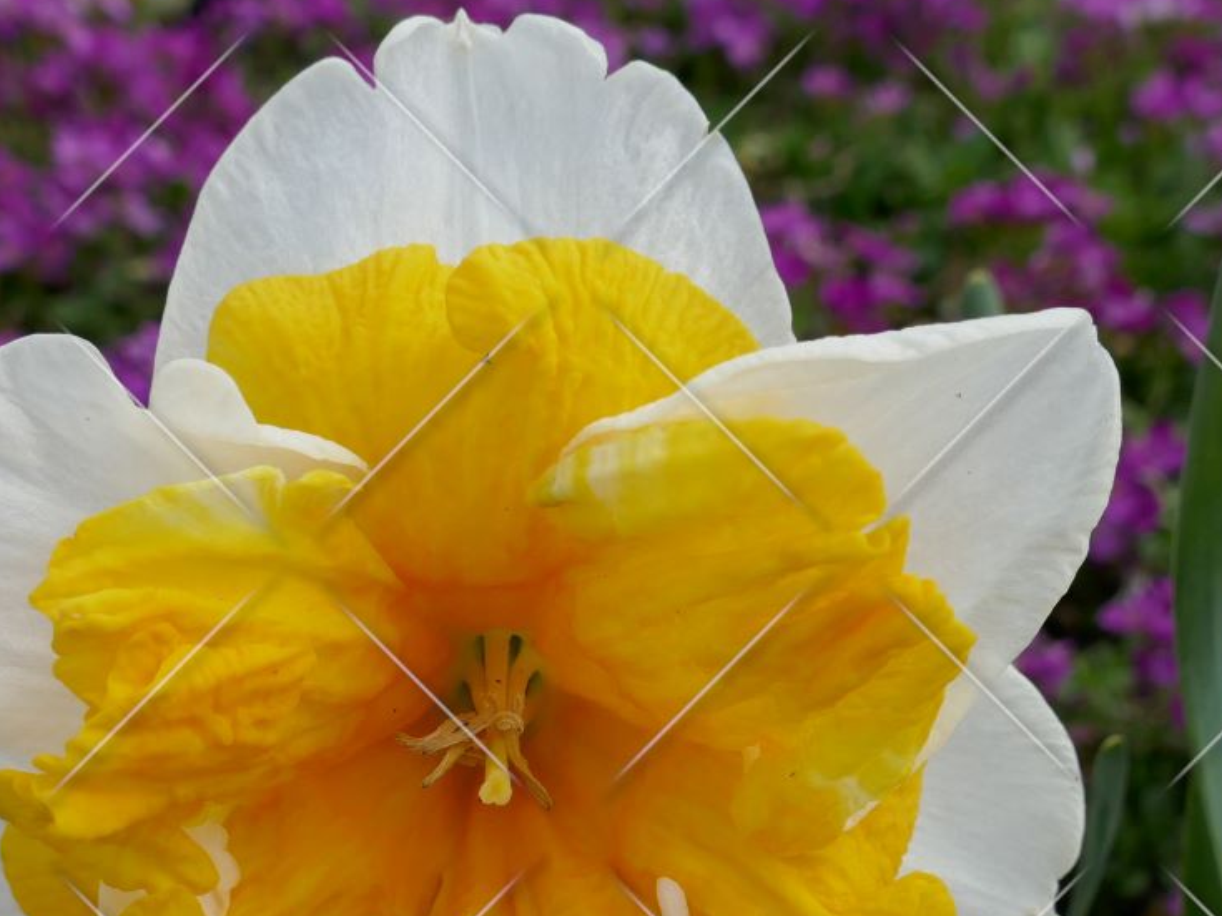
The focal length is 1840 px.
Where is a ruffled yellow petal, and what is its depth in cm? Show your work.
Pixel: (464, 384)
Edge pixels: (255, 413), (748, 338)
Size in the image = sqrt((748 - 255)^2 + (413 - 338)^2) = 499 px
Real size: about 3.7 cm
Depth = focal length * real size / size in the image = 1840 * 3.7 / 499 = 13.6 cm
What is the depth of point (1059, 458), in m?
0.133
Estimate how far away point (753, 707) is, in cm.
13.2
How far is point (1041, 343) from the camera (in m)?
0.132
